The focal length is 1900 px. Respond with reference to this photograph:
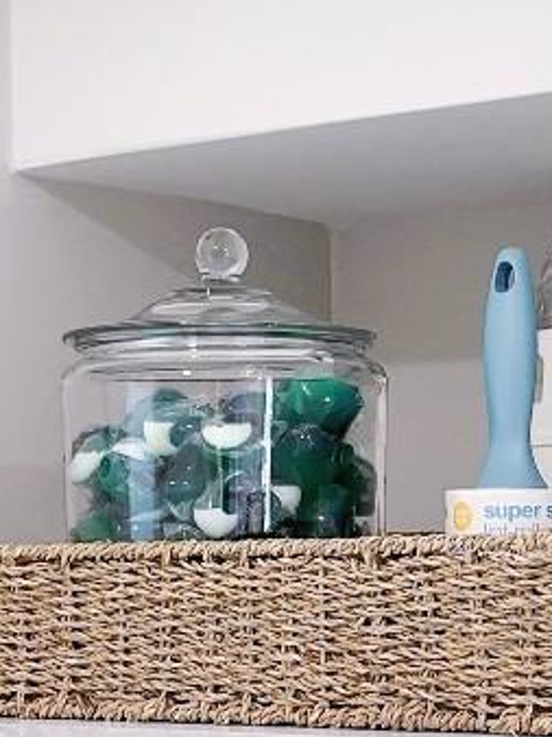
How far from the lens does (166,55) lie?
161cm

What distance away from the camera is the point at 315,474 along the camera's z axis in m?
1.35

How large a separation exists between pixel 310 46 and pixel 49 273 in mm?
372

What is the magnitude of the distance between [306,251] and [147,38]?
48 centimetres

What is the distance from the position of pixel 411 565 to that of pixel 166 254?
0.80 m

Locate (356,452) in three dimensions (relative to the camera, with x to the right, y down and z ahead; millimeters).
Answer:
(60, 62, 1396)

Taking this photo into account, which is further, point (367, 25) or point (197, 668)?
point (367, 25)

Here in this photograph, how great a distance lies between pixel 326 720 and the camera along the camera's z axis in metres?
1.18

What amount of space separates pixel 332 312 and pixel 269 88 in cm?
56

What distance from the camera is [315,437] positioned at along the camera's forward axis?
1356mm

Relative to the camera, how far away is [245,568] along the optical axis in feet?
4.03

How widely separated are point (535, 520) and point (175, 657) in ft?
0.83

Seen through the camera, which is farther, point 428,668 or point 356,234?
point 356,234

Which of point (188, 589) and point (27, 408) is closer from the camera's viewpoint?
point (188, 589)

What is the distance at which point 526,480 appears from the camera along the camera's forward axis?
1.27 meters

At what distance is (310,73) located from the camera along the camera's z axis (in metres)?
1.53

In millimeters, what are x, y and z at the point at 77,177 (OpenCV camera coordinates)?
(-182, -175, 1744)

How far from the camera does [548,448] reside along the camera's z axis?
156 cm

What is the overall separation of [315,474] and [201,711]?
21 cm

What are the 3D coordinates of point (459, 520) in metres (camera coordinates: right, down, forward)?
(0.12, 0.10, 1.24)

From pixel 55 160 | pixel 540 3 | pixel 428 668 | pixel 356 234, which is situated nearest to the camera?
pixel 428 668

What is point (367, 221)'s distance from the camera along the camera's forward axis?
2.05 m

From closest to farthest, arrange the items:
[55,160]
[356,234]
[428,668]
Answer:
[428,668] → [55,160] → [356,234]
